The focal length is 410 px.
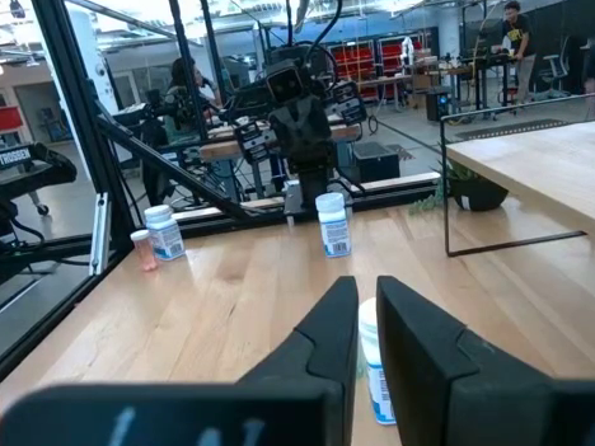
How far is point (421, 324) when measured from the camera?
74 millimetres

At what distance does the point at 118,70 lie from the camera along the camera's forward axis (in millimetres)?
3605

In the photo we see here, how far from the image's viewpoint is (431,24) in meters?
3.846

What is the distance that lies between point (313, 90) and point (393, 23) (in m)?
3.804

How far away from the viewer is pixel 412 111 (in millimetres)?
4079

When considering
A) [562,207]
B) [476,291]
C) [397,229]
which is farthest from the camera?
[397,229]

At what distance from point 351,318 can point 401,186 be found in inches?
28.60

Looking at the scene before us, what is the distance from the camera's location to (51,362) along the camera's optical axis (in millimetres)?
447

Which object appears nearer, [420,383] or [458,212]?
[420,383]

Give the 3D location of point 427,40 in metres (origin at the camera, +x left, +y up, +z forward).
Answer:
(-1.275, 1.789, 3.884)

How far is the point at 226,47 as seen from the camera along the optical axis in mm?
3492

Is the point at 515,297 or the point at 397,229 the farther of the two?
the point at 397,229

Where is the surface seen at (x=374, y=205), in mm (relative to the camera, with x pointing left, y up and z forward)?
(-140, 32, 731)

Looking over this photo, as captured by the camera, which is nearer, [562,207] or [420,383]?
[420,383]

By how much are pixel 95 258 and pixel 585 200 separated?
2.280 feet

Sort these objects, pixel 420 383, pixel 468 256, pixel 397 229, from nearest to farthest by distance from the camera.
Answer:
pixel 420 383 → pixel 468 256 → pixel 397 229

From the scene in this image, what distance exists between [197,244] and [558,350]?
554 millimetres

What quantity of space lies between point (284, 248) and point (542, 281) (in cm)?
35.6

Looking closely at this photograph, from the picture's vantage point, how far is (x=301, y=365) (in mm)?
61

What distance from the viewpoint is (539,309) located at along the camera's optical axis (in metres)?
0.371

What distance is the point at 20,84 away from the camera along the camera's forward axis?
352.9cm

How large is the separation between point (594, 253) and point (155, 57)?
3.801 m

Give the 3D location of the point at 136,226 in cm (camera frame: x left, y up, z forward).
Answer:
(31.0, -0.7, 82.7)
